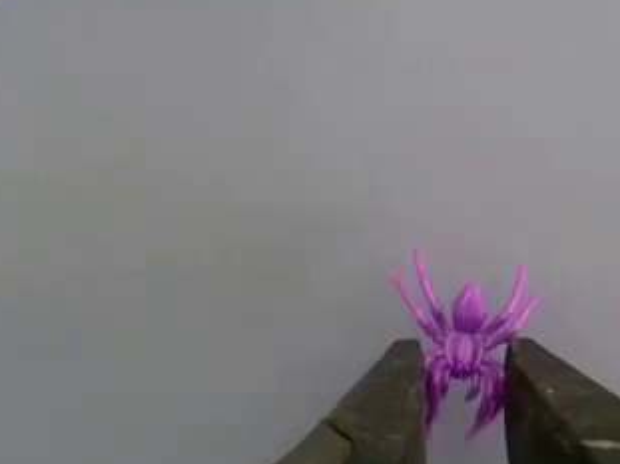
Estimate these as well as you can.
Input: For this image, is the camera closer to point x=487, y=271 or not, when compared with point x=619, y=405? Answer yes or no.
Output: no
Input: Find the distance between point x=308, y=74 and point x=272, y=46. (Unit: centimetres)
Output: 0.9
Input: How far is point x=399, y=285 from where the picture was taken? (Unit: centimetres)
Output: 12.7
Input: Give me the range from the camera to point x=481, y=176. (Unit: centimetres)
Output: 13.3
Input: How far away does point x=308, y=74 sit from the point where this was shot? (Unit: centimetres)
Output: 13.6
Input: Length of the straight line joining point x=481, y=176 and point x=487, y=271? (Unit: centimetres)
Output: 2.0
